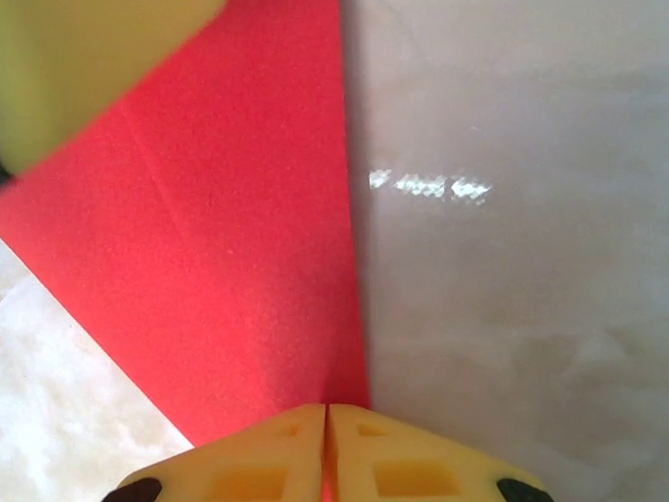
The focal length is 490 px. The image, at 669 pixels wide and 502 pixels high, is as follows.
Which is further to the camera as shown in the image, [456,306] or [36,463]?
[36,463]

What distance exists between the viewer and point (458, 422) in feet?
0.268

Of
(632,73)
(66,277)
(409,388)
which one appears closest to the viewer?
(632,73)

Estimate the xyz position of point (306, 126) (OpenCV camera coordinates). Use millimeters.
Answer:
(-5, -21, 81)

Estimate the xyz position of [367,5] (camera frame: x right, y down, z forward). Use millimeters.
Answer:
(5, -38, 75)

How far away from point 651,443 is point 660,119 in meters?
0.046

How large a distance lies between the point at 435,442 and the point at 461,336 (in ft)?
0.055

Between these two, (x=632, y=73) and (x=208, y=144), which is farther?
(x=208, y=144)

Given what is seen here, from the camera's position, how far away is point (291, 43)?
0.078 meters

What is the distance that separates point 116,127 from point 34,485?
0.104 metres

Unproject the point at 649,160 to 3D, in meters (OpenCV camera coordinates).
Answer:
(0.042, -0.012, 0.065)

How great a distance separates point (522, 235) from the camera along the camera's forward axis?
7.3 centimetres

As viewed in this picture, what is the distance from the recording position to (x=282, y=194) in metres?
0.085

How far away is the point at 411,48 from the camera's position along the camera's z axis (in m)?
0.074

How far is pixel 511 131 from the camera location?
7.0 cm

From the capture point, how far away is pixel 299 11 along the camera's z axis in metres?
0.077

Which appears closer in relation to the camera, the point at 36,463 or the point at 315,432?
the point at 315,432

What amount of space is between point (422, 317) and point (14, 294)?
10.3 centimetres

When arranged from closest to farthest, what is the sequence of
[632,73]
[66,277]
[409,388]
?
1. [632,73]
2. [409,388]
3. [66,277]

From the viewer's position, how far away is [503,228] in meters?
0.073

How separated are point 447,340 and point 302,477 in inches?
1.24

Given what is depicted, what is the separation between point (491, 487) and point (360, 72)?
0.062m

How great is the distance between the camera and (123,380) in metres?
0.112
